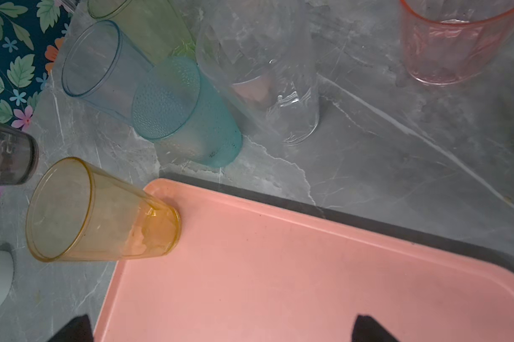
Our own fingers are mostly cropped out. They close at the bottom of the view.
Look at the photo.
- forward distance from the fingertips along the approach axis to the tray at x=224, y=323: 12.8 cm
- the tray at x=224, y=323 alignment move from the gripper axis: Right: 0.9 cm and down: 17.2 cm
